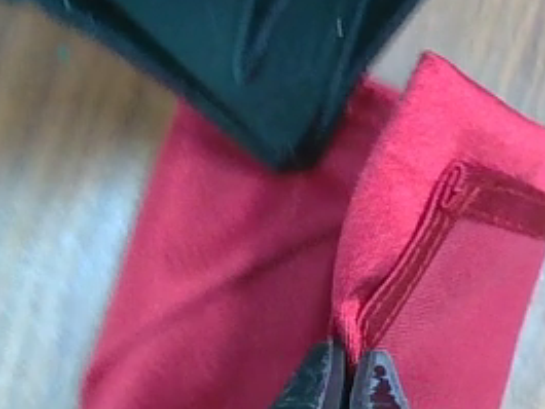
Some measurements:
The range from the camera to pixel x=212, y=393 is 17.4 cm.
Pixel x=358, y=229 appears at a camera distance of 14.7 cm.
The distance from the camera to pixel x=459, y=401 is 16.5 cm.
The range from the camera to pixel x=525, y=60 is 20.1 cm.
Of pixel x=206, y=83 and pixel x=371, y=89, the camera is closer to pixel x=206, y=83.
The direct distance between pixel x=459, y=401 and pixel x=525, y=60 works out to 9.0 cm.
